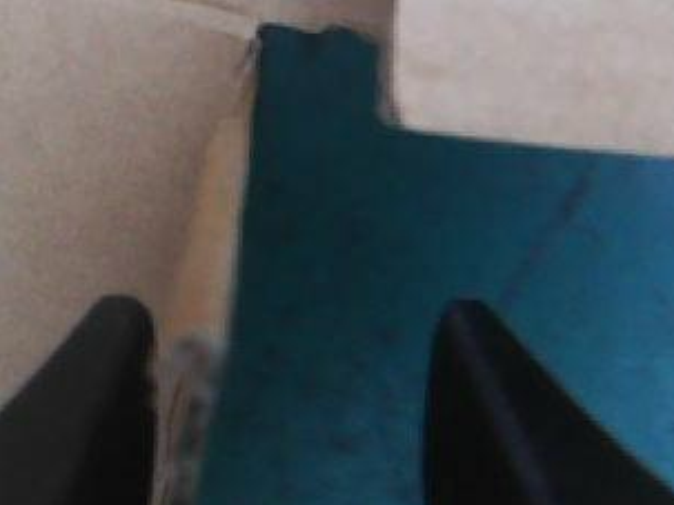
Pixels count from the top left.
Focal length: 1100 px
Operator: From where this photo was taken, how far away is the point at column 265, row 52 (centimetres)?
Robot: 14.7 centimetres
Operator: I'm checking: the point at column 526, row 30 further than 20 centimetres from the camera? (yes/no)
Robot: no
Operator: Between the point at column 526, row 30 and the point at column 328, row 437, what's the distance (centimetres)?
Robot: 8.2 centimetres
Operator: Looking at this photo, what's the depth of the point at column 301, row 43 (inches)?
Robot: 5.8 inches
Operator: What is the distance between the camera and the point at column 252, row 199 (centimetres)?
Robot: 15.3 centimetres
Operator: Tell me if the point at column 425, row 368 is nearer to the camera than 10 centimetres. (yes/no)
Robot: no
